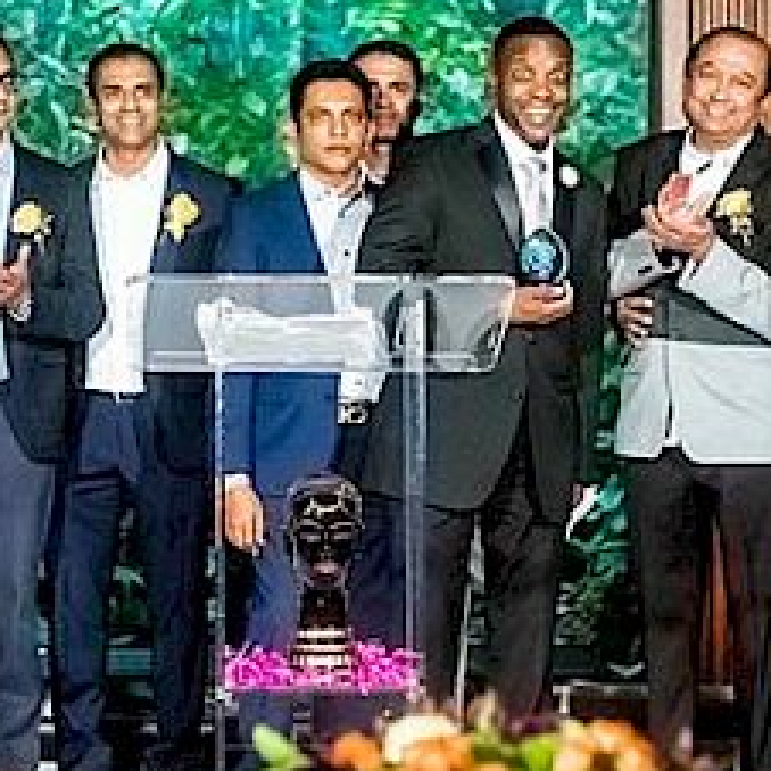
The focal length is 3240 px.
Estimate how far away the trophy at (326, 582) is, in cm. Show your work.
Endpoints: (332, 476), (332, 688)
Actual size ≈ 37.8 cm
Size in pixels = 688 − 476 = 212 px
Depth = focal length × actual size / size in pixels = 3240 × 37.8 / 212 = 577.7 cm
